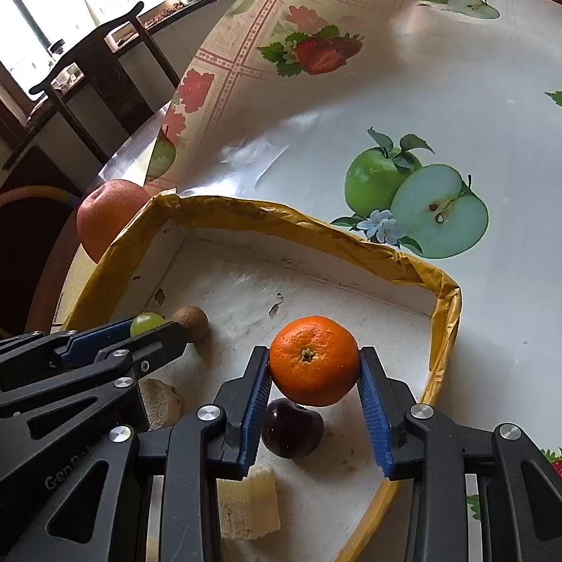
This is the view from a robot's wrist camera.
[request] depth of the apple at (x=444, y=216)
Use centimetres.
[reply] About 15.8 centimetres.
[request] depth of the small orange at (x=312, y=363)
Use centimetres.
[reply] About 10.1 centimetres.
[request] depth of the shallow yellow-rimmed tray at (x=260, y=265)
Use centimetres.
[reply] About 17.7 centimetres.
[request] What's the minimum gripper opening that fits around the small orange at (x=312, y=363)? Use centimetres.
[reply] About 3.2 centimetres.
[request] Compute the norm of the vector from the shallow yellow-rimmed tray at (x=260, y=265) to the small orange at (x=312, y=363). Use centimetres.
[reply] About 9.0 centimetres.
